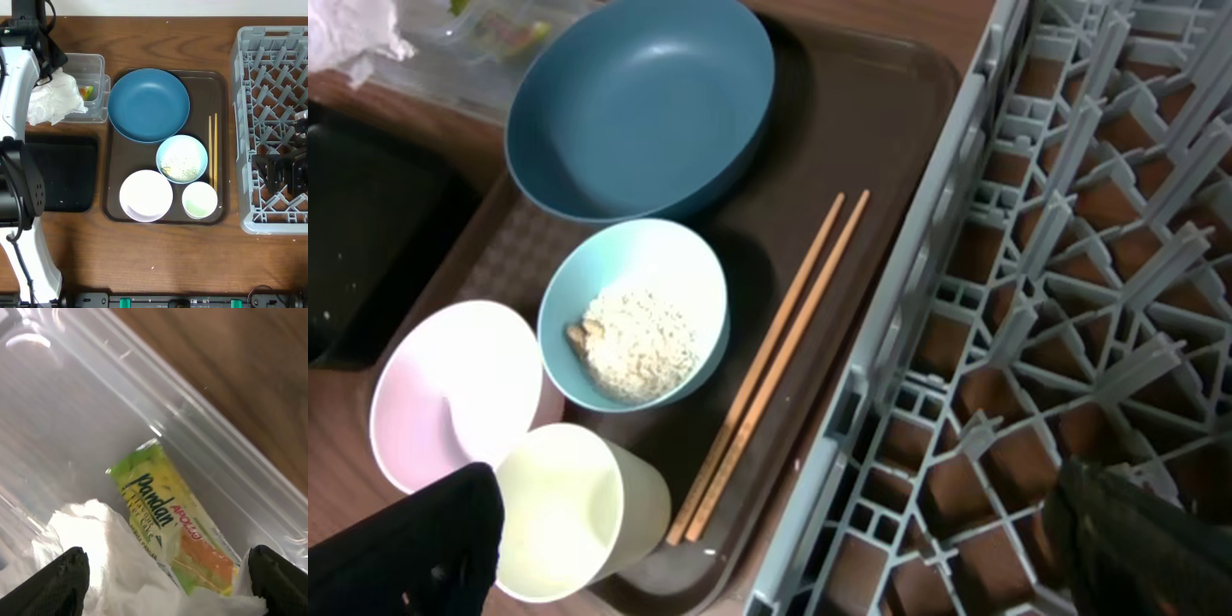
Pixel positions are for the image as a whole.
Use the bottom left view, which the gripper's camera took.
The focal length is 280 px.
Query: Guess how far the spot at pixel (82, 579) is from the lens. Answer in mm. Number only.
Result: 98
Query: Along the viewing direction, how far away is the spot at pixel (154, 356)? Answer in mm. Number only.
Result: 229
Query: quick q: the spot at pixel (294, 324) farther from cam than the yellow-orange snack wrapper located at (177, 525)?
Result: yep
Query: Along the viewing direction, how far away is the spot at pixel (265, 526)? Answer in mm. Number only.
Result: 228
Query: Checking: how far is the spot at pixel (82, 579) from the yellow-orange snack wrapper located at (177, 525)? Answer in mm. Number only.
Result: 94
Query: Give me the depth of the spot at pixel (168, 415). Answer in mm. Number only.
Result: 227
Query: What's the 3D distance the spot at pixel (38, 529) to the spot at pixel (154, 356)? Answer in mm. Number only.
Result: 165
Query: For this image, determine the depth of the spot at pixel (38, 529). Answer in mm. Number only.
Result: 217
